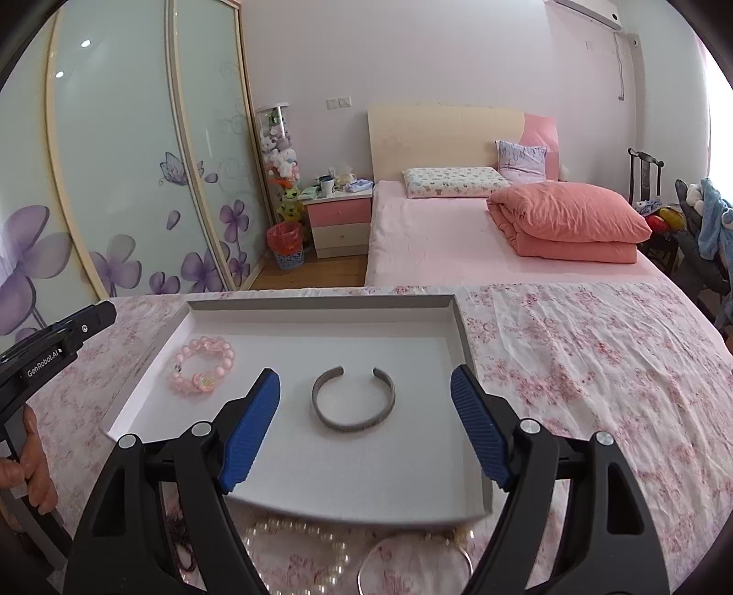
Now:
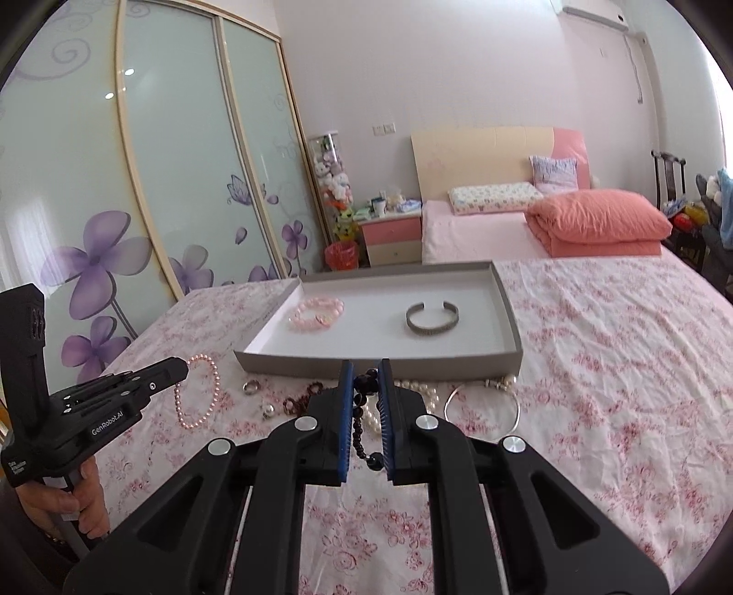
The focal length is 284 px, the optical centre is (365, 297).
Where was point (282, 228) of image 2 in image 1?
[220, 209]
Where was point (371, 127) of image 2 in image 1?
[325, 99]
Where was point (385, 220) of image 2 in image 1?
[332, 200]
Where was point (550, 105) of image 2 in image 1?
[524, 89]
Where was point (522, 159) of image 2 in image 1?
[487, 142]
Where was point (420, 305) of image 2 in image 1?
[338, 371]
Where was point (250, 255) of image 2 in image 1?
[183, 241]
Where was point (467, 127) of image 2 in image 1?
[430, 104]
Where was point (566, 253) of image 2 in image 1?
[533, 252]
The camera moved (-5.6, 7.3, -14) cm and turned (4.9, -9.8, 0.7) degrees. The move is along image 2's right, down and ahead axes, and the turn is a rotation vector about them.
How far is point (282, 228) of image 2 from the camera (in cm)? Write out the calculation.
Same point in image 1: (220, 209)
Lens distortion: too large to triangulate
Depth ≈ 180.1 cm
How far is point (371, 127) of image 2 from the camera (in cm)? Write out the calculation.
Same point in image 1: (325, 99)
Lens distortion: too large to triangulate
Depth ≈ 195.9 cm
